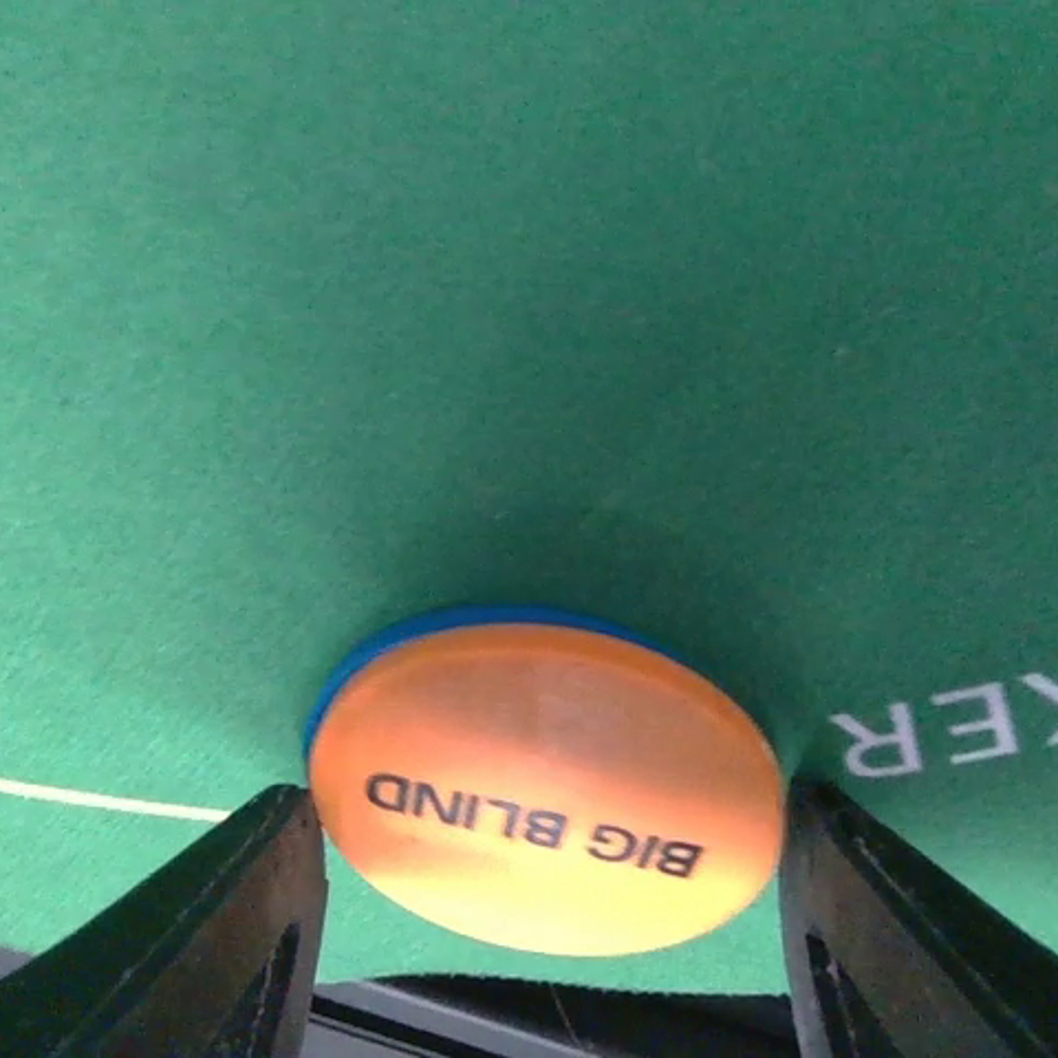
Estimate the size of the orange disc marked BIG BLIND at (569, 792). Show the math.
Physical size ≈ 4.8 cm
Edges: (311, 750), (781, 828)
Size in pixels = √((781 - 311)² + (828 - 750)²) = 476 px
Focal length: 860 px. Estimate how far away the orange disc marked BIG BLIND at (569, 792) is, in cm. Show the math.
Depth = focal length × physical size / size in pixels = 860 × 4.8 / 476 = 8.7 cm
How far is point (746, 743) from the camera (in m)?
0.081
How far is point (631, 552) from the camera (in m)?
0.076
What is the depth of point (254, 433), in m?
0.074
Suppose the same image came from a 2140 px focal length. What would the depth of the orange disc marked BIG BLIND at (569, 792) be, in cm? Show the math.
Depth = focal length × physical size / size in pixels = 2140 × 4.8 / 476 = 21.6 cm
